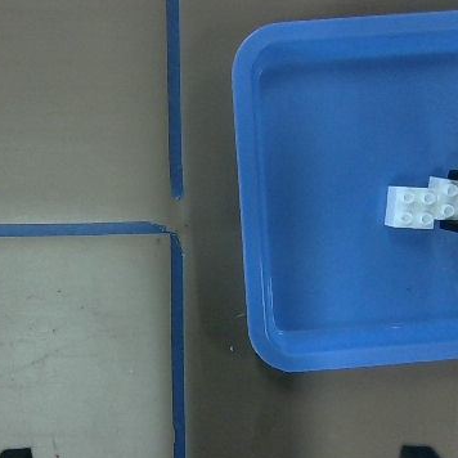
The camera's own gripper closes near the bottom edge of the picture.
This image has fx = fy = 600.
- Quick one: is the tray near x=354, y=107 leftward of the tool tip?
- No
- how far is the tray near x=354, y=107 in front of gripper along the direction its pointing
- ~13.1 inches
